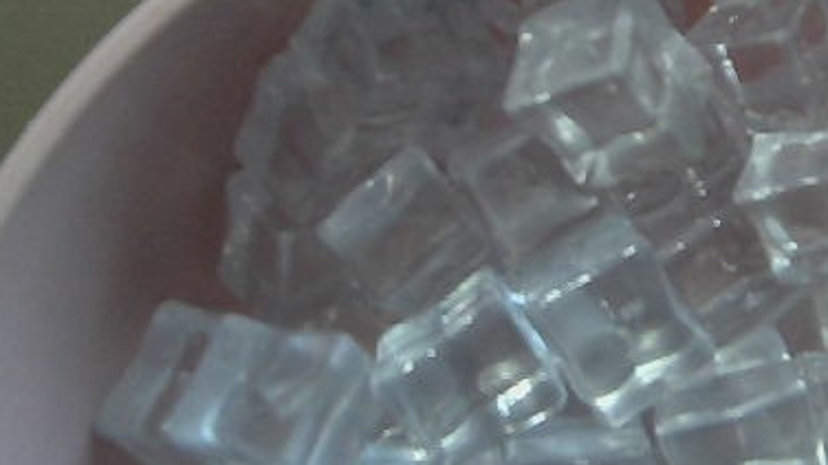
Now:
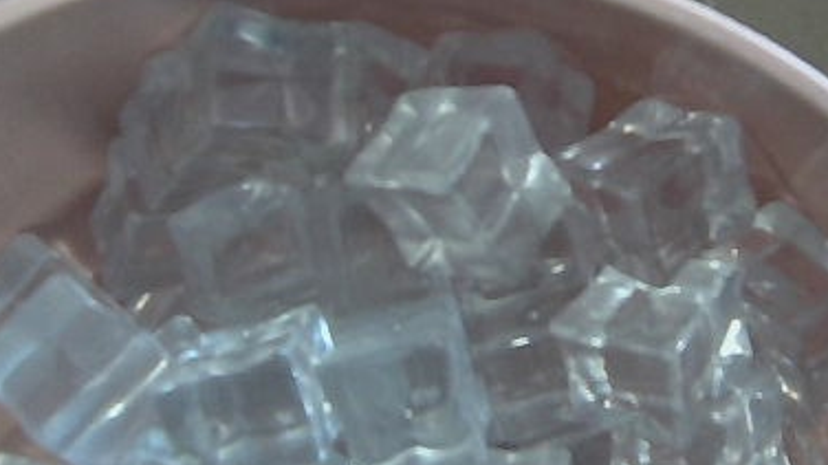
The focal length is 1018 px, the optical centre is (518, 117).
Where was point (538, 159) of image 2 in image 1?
[676, 39]
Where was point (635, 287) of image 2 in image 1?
[790, 141]
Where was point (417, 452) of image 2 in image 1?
[638, 372]
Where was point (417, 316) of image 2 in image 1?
[595, 239]
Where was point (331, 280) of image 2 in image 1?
[501, 233]
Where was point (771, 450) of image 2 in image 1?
out of view
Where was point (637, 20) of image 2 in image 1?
out of view
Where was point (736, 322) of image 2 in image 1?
out of view
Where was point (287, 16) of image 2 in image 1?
out of view
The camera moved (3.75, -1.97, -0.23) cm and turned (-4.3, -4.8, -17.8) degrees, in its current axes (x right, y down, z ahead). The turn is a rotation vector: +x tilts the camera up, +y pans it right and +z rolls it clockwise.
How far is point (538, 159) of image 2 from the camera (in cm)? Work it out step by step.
In image 1: (676, 39)
Lens distortion: small
Without the rotation = (676, 39) rotated by (4.3, 4.8, 17.8) degrees = (794, 28)
Disparity in x = 794 − 538 = 256 px
Pixels from centre = 794 − 518 = 276 px
Depth = (focal length × move right − pixels from centre × move ahead) / disparity = (1018 × 3.75 − 276 × (-0.23)) / 256 = (3817.5 − (-63.48)) / 256 = 3880.98 / 256 = 15.2 cm
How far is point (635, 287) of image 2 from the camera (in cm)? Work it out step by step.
In image 1: (790, 141)
Lens distortion: small
Without the rotation = (790, 141) rotated by (4.3, 4.8, 17.8) degrees = (872, 163)
Disparity in x = 872 − 635 = 237 px
Pixels from centre = 872 − 518 = 354 px
Depth = (focal length × move right − pixels from centre × move ahead) / disparity = (1018 × 3.75 − 354 × (-0.23)) / 237 = (3817.5 − (-81.42)) / 237 = 3898.92 / 237 = 16.5 cm
